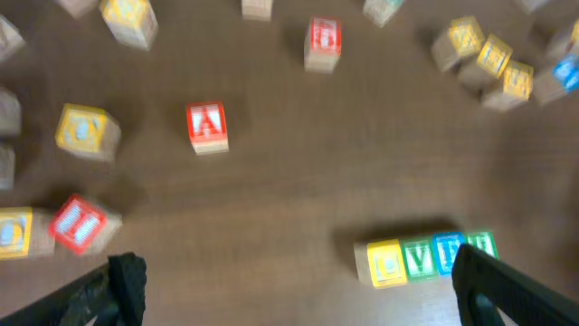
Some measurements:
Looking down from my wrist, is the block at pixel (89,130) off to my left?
yes
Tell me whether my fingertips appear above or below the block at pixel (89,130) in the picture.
below
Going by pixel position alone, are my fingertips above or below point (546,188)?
below
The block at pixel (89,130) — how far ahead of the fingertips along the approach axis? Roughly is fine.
about 0.14 metres
